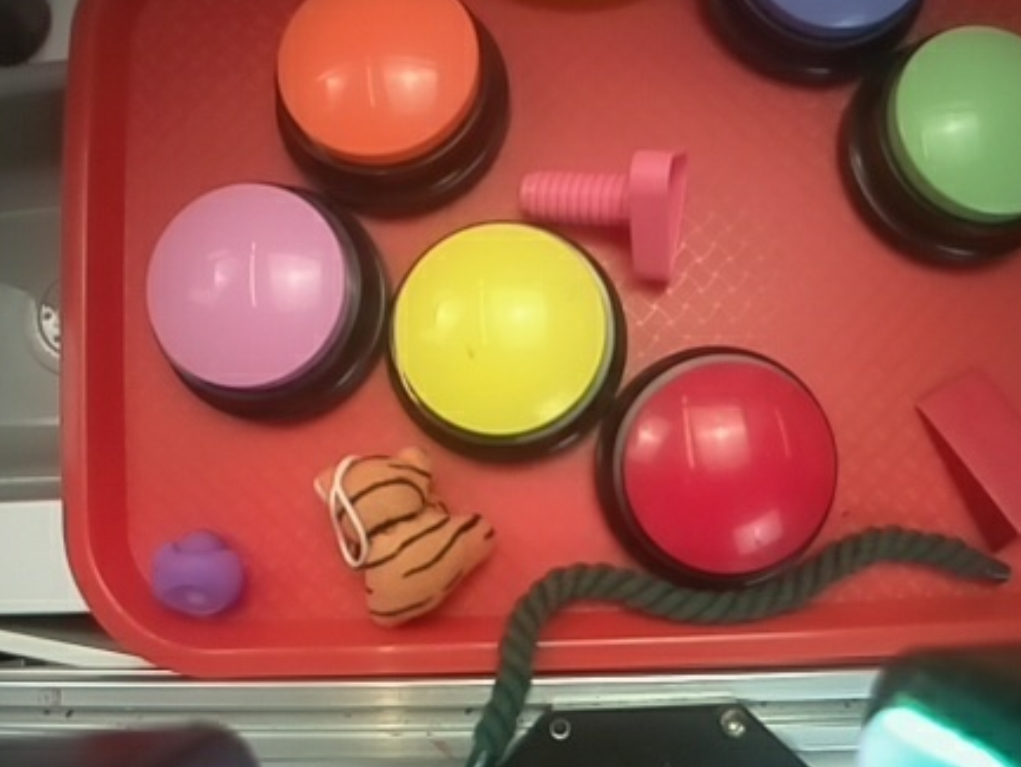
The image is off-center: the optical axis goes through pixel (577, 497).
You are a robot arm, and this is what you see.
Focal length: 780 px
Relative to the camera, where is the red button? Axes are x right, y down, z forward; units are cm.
(4.9, -1.3, 25.7)

